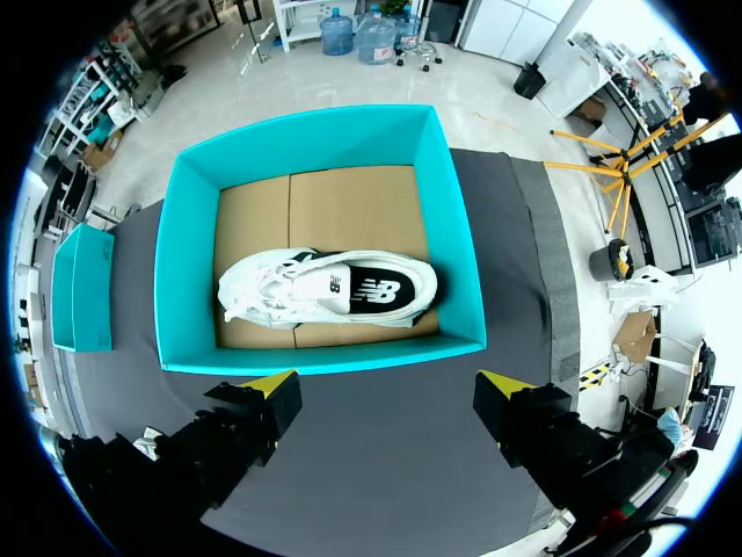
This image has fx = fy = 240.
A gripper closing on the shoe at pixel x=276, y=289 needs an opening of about 7 cm.
